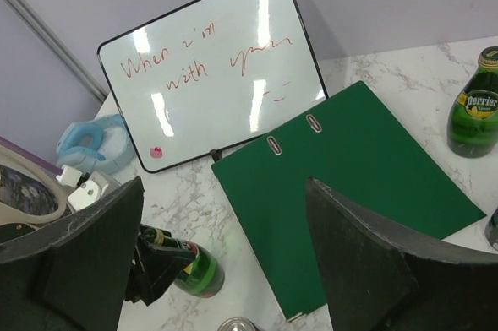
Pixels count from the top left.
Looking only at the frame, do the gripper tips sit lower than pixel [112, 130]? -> yes
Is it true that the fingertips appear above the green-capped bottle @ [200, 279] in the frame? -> yes
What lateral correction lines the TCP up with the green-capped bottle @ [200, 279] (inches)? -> 1.4 in to the left
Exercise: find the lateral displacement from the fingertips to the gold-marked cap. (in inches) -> 12.7 in to the right
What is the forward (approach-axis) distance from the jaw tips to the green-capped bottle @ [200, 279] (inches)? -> 3.2 in
